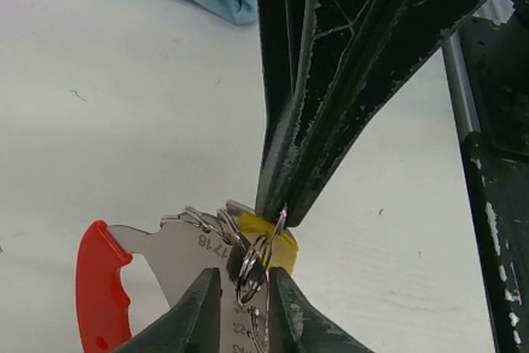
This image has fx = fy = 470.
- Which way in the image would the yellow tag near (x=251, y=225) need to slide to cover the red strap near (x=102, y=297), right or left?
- Left.
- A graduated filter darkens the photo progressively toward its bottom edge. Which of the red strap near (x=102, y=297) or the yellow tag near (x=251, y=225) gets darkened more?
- The red strap.
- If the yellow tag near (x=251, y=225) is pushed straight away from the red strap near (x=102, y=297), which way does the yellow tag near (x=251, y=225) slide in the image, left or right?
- Right.
